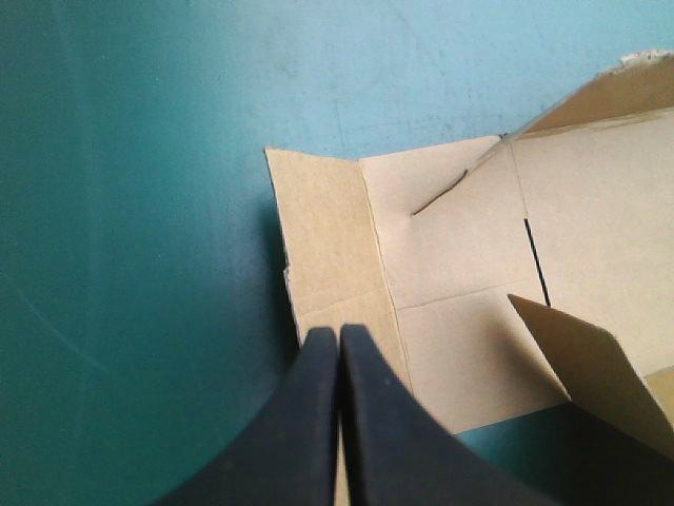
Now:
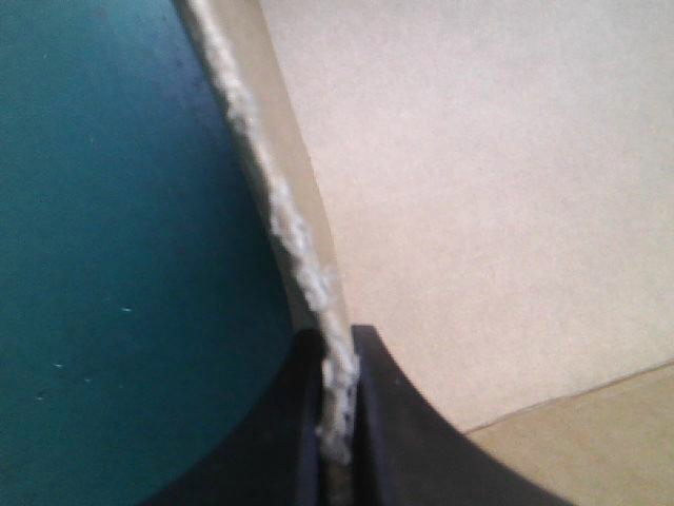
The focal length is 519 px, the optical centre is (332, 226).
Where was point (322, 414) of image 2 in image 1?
on the gripper
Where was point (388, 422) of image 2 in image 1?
on the gripper
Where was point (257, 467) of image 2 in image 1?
on the gripper
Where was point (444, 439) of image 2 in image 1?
on the gripper
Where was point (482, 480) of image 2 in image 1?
on the gripper
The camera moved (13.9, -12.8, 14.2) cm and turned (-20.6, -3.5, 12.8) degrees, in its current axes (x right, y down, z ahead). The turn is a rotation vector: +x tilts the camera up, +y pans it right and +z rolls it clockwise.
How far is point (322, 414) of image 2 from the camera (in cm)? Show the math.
Match in image 1: it moves with the camera, so can't triangulate
Depth ≈ 8.8 cm
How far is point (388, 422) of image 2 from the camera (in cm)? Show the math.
Match in image 1: it moves with the camera, so can't triangulate
Depth ≈ 7.8 cm
